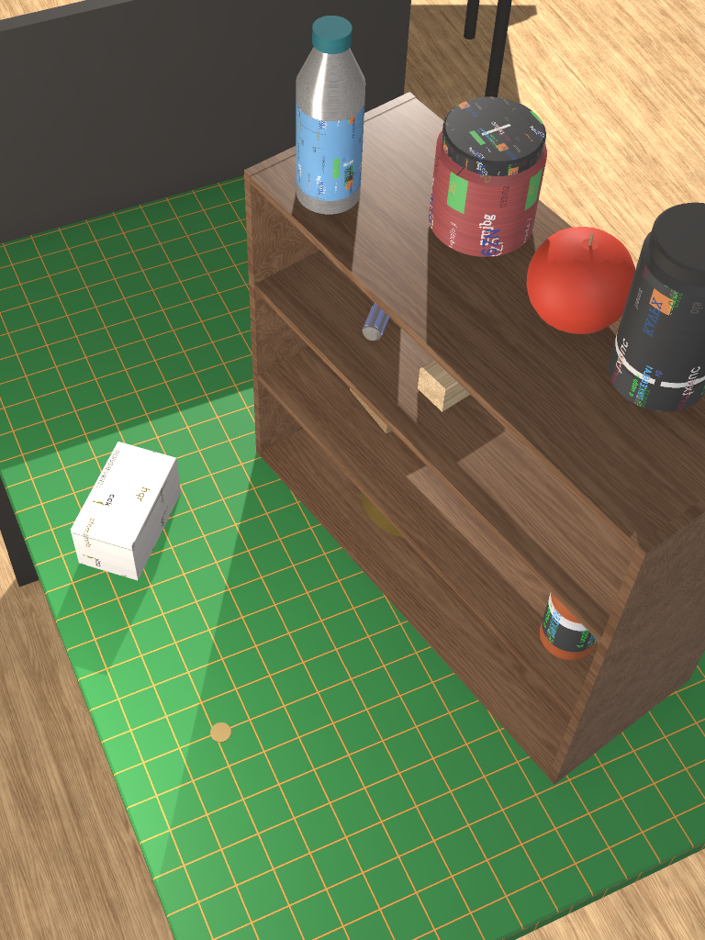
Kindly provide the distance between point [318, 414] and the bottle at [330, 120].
36.1 cm.
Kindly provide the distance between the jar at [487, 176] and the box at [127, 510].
53.2 cm.
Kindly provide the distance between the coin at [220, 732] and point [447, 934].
28.2 cm.
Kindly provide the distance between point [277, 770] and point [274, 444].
38.0 cm.
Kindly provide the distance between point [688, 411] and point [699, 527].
9.3 cm.
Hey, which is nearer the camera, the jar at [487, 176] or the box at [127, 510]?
The jar.
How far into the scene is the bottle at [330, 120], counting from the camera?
102.2 cm.
